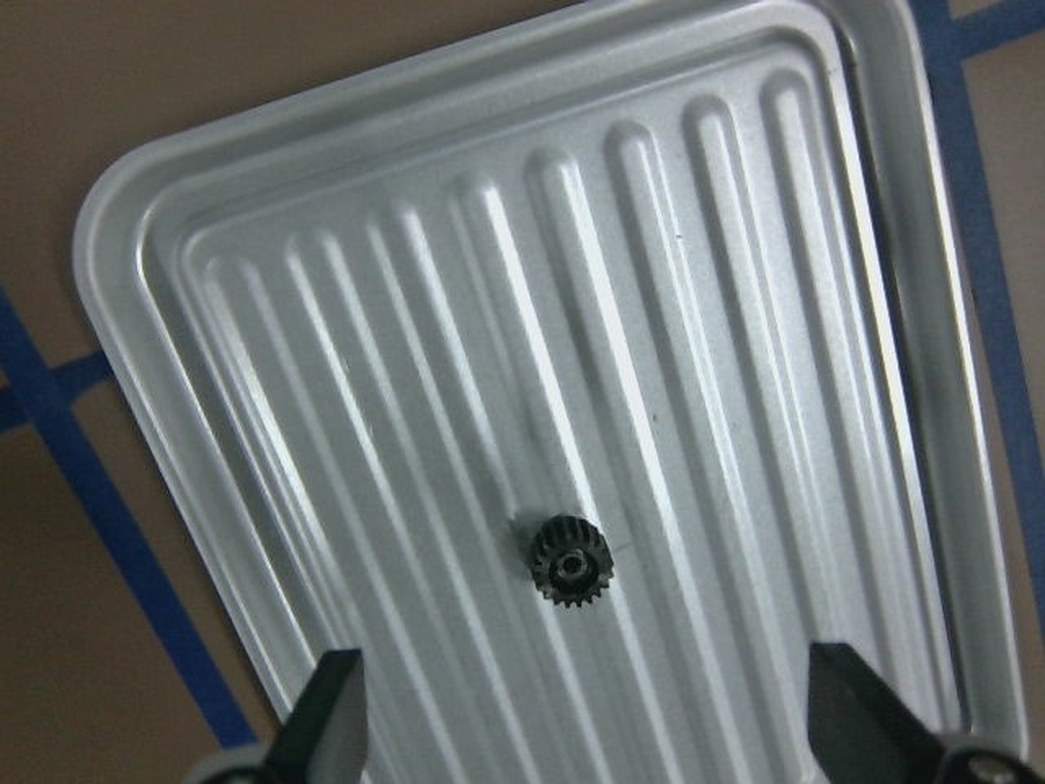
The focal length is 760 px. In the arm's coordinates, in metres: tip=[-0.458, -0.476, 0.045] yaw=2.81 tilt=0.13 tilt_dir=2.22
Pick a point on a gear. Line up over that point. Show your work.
Gear: at (572, 562)
Where the gripper would land: (556, 589)
Gap right in the image ≈ 0.006 m
Gap up in the image ≈ 0.005 m
Image right, in the arm's axes = (cos(yaw), sin(yaw)) = (cos(2.81), sin(2.81)) = (-0.946, 0.326)
Image up, in the arm's axes = (-sin(yaw), cos(yaw)) = (-0.326, -0.946)
Move = gap right × image right + gap up × image up = 0.006 × (-0.946, 0.326) + 0.005 × (-0.326, -0.946) = (-0.007, -0.003) m
New position = tip + move = (-0.458, -0.476) + (-0.007, -0.003) = (-0.465, -0.479) m
Length of the move = √((-0.007)² + (-0.003)²) = 0.008 m
Lined up already (within 0.02 m)? 0.008 < 0.02, so yes
